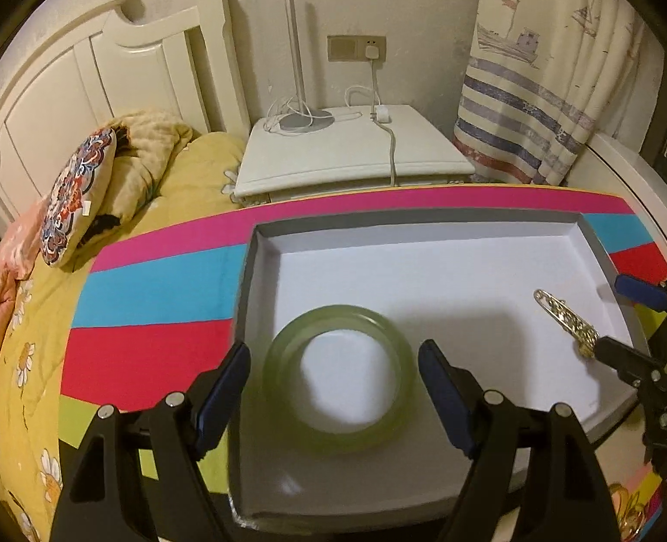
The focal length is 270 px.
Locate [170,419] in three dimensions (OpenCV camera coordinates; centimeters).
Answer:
(-4.9, 4.4, 6.0)

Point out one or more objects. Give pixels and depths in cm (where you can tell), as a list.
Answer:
- white nightstand [353,160]: 52.5 cm
- long gold brooch [565,323]
- translucent green bangle [336,314]
- white floor [437,280]: 17.2 cm
- striped curtain [531,113]: 43.0 cm
- patterned pillow [76,195]

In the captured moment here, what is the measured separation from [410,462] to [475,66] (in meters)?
0.764

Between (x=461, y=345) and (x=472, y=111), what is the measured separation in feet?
2.086

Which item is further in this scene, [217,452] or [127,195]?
[127,195]

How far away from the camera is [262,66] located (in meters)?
0.601

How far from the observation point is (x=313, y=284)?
176 mm

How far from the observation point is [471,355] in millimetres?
140

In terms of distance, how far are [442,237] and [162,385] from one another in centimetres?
22.5

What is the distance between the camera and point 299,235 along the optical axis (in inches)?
7.12

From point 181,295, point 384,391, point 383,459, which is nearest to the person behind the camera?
point 383,459

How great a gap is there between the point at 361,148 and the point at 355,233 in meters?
0.452

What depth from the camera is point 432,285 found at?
17.1 centimetres

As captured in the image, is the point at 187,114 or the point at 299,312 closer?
the point at 299,312

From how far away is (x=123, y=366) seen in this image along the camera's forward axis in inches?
5.65

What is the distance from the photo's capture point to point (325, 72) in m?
0.650

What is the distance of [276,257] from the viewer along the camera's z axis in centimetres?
18.7

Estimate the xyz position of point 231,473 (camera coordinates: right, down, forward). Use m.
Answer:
(-0.047, 0.092, 0.090)
